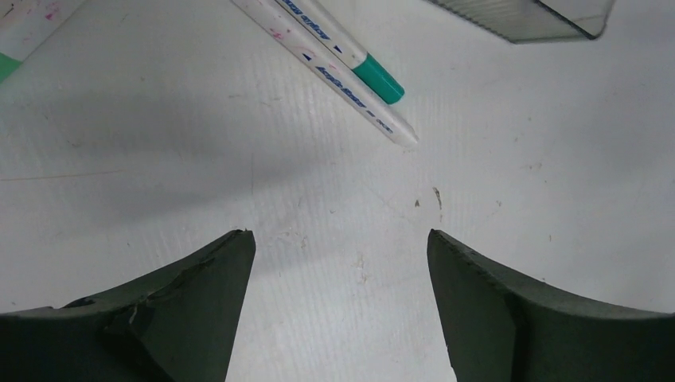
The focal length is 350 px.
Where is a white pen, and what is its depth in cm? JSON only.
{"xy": [348, 87], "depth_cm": 17.9}
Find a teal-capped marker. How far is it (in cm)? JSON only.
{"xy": [341, 44], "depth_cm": 17.1}
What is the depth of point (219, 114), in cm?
16.7
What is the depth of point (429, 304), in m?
0.260
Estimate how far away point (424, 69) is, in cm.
20.0
